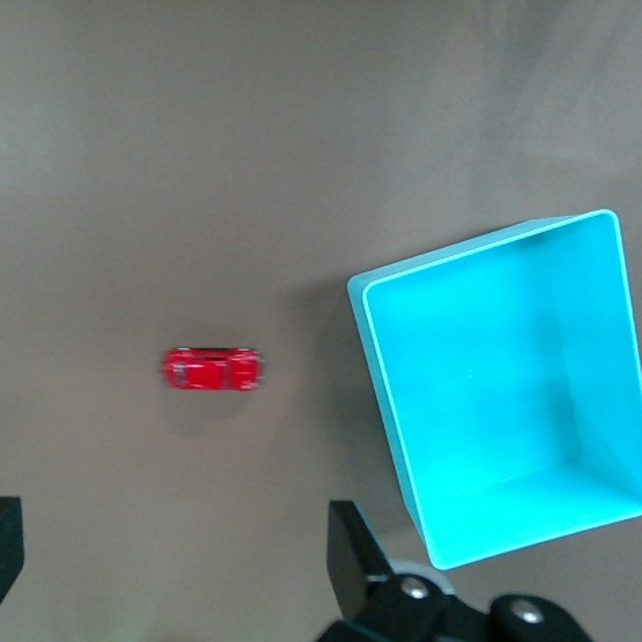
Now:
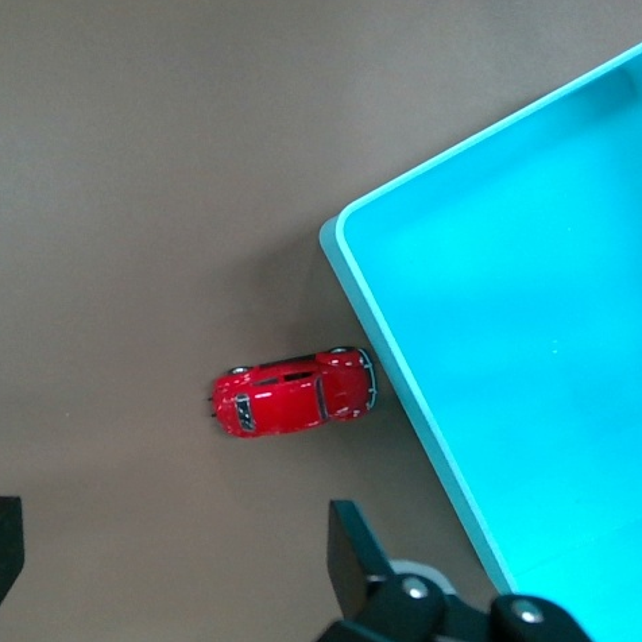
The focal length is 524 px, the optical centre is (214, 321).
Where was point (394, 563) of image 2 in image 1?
[350, 486]
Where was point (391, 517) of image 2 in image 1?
[355, 458]
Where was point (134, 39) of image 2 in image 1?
[265, 148]
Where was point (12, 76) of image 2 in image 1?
[188, 154]
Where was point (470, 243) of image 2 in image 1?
[433, 304]
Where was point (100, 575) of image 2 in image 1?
[171, 462]
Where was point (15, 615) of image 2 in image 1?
[112, 478]
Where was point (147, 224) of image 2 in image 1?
[248, 257]
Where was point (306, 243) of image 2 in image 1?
[339, 286]
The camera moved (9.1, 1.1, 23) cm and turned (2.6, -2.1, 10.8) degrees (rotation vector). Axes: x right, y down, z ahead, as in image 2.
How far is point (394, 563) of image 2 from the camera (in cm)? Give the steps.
In image 1: (350, 486)
Lens distortion: small
Without the rotation = (350, 486) rotated by (-2.6, 2.1, -10.8) degrees = (404, 483)
Shift in y = 483 - 563 = -80 px
Pixels from centre = 483 - 321 = 162 px
Depth = (focal length * move down - pixels from centre * move ahead) / shift = (524 * 1.1 - 162 * 23) / (-80) = (576.4 - 3726) / (-80) = -3149.6 / (-80) = 39.4 cm
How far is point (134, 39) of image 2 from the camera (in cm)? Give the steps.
In image 1: (265, 148)
Lens distortion: small
Without the rotation = (265, 148) rotated by (-2.6, 2.1, -10.8) degrees = (253, 165)
Shift in y = 165 - 39 = 126 px
Pixels from centre = 165 - 321 = -156 px
Depth = (focal length * move down - pixels from centre * move ahead) / shift = (524 * 1.1 - (-156) * 23) / 126 = (576.4 - (-3588)) / 126 = 4164.4 / 126 = 33.1 cm
